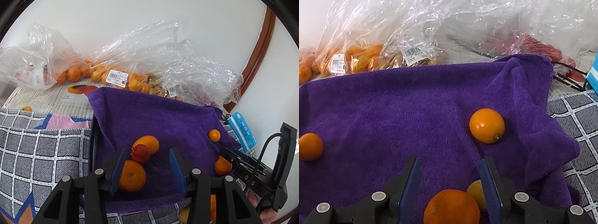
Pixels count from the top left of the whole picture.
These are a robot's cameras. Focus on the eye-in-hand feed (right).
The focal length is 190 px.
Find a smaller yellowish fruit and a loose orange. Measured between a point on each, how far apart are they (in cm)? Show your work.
Smaller yellowish fruit: at (476, 194), depth ~ 12.5 cm
Loose orange: at (487, 125), depth ~ 16.8 cm
Offset across the image ~ 4.9 cm
Depth offset = 16.8 - 12.5 = 4.3 cm
Distance = sqrt(offset across the image**2 + depth offset**2) = sqrt(4.9**2 + 4.3**2) = 6.5 cm
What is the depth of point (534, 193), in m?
0.13
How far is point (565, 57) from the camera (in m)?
0.26
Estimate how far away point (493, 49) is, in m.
0.27
